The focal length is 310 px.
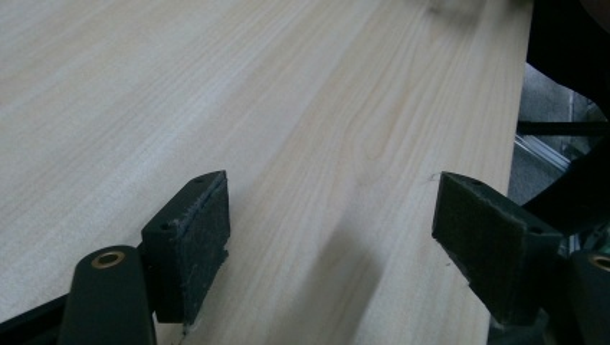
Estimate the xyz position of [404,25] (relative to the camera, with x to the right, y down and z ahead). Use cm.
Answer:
(6.2, -9.2, 19.4)

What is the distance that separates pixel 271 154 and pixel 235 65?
4.6 centimetres

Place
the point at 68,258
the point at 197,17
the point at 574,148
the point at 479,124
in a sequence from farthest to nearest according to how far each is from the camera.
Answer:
1. the point at 574,148
2. the point at 479,124
3. the point at 197,17
4. the point at 68,258

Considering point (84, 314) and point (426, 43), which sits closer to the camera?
point (84, 314)

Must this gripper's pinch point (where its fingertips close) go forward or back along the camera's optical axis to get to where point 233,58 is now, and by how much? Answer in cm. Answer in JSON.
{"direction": "forward", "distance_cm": 2.7}

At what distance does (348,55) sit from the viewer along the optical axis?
0.542 ft

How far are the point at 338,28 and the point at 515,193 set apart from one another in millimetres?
1228

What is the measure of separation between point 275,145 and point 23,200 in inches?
3.23

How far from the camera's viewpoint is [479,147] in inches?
6.57

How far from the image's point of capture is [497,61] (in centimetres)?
21.1

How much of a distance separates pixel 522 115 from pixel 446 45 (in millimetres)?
1432

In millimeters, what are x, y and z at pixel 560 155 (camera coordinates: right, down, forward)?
(1062, -70, 1288)

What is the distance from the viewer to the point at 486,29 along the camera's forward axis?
0.224 m

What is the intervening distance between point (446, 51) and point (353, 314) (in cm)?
17.1

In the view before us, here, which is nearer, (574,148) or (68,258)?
(68,258)

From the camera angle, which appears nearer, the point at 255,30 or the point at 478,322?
the point at 478,322

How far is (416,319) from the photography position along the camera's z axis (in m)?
0.114

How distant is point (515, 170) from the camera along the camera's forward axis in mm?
1183

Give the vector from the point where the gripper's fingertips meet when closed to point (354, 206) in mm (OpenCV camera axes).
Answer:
(10, 6, 13)

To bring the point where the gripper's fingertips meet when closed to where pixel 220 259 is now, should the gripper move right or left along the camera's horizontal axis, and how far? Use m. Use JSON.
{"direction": "left", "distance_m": 0.033}

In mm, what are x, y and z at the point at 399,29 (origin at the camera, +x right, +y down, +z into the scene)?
(58, -88, 190)

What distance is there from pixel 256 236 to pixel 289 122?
5.1 centimetres

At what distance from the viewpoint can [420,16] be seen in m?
0.204

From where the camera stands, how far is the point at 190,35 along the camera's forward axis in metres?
0.138

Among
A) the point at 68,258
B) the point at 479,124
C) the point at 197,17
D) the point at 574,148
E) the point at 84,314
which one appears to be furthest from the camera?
the point at 574,148

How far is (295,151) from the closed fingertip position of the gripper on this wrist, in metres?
0.026

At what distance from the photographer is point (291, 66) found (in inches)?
5.86
